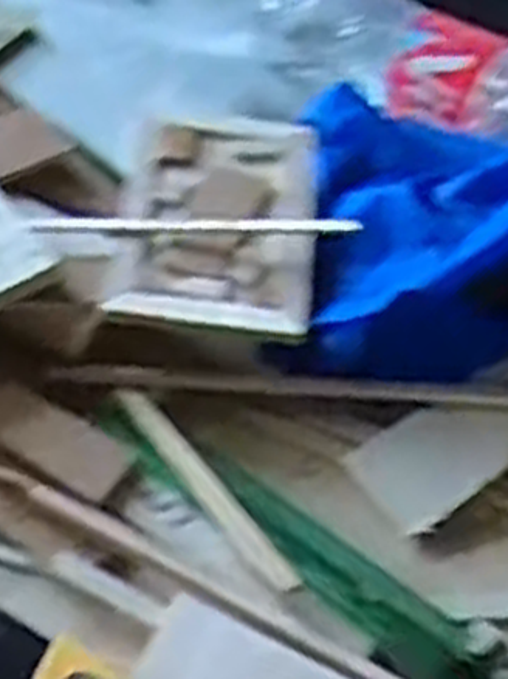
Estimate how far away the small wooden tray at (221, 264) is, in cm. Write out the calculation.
Endpoints: (207, 119), (207, 328)
Actual size: about 14.2 cm
Size in pixels = 328 - 119 = 209 px
Focal length: about 1230 px
Depth = focal length * actual size / size in pixels = 1230 * 14.2 / 209 = 83.6 cm
